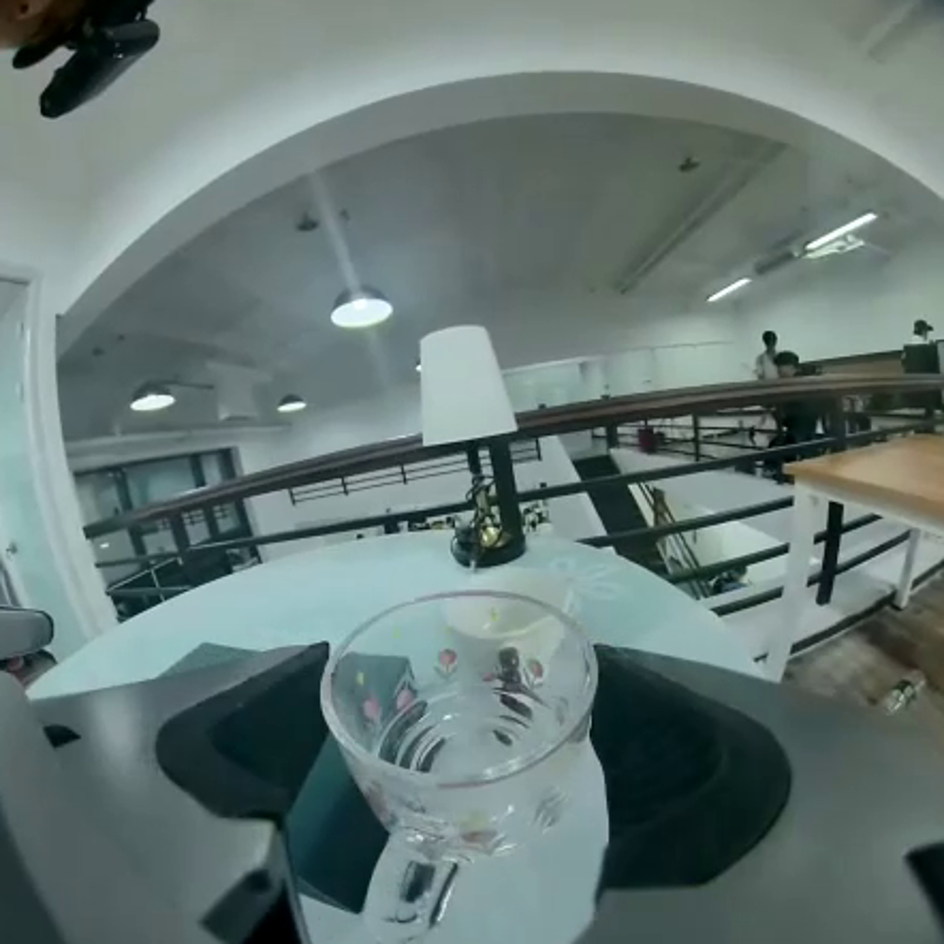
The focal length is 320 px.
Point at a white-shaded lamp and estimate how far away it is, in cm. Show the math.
Location: (464, 400)
Edges: (422, 389), (503, 378)
Size in the image = √((503 - 422)² + (389 - 378)²) = 82 px
Physical size ≈ 12.7 cm
Depth = focal length × physical size / size in the image = 320 × 12.7 / 82 = 49.6 cm
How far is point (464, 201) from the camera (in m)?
2.68
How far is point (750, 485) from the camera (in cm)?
253.4
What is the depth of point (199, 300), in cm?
288.7
